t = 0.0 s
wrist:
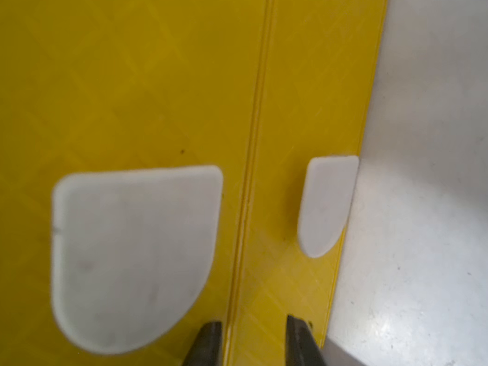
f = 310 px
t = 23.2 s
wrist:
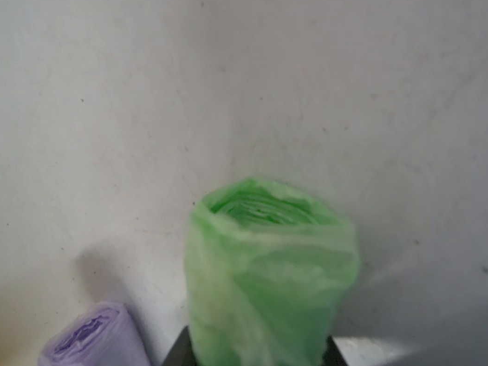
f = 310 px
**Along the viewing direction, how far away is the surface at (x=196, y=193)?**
Around 4.1 inches

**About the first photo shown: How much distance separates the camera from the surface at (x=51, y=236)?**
Around 2.6 inches

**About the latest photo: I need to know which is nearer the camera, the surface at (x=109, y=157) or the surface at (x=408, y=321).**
The surface at (x=408, y=321)

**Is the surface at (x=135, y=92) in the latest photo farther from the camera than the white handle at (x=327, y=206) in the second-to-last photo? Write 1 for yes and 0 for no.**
0

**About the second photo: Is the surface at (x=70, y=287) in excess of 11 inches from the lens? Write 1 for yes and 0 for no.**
0

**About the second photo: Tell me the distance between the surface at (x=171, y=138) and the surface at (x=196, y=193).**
Around 0.7 inches

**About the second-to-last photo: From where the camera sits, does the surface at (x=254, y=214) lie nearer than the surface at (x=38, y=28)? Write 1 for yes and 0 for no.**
0

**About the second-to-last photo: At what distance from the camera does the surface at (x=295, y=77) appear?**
Around 4.0 inches

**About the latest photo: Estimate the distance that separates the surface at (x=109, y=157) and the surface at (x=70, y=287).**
Around 3.2 inches

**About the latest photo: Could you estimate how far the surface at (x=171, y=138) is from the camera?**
Around 4.0 inches

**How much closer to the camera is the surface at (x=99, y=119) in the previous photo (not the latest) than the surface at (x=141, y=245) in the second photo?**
2.4 inches

